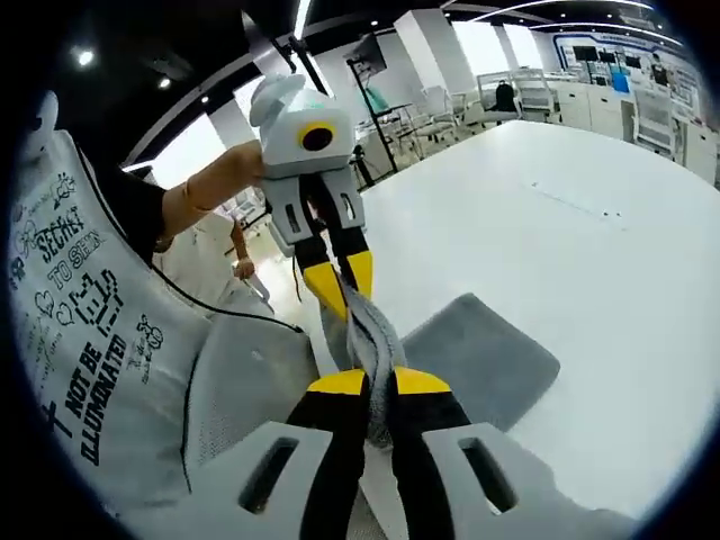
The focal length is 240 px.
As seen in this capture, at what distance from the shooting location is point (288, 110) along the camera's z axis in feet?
0.432

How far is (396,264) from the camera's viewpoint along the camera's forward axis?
0.460 metres

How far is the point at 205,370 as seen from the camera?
235 millimetres

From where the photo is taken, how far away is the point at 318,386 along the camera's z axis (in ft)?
0.283

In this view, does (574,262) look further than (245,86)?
No

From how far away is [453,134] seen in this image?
10.559ft

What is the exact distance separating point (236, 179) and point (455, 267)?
0.353 meters

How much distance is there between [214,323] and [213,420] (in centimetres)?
16.1

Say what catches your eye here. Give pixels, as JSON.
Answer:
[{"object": "printed shirt", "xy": [96, 338]}]

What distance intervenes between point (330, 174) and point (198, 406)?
0.307m

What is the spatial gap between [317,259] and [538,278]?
1.037 ft

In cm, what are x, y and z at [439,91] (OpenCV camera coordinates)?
(97.3, -247.5, 268.8)

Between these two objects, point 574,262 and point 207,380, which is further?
point 574,262

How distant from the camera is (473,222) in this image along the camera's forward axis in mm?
459

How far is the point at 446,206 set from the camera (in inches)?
21.35

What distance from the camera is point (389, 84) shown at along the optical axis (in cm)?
385.6

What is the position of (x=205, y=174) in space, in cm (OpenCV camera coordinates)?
(-20.8, -11.0, 22.9)

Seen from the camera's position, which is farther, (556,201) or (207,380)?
(556,201)
